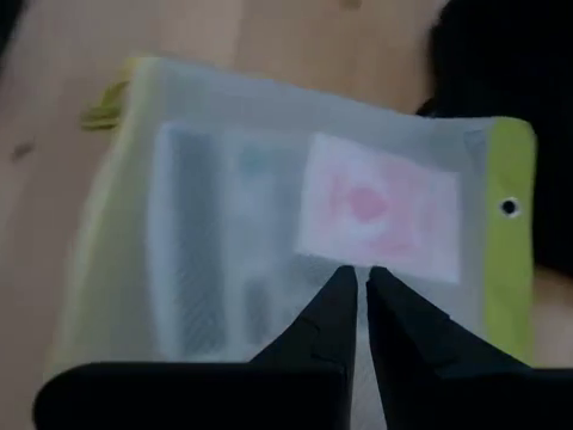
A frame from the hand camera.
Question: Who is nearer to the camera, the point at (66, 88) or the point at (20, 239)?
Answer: point at (20, 239)

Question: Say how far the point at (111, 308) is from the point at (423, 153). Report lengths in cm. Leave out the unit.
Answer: 21.2

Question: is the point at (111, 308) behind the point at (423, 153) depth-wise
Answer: nope

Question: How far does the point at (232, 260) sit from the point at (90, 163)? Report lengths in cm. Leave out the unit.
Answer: 9.3

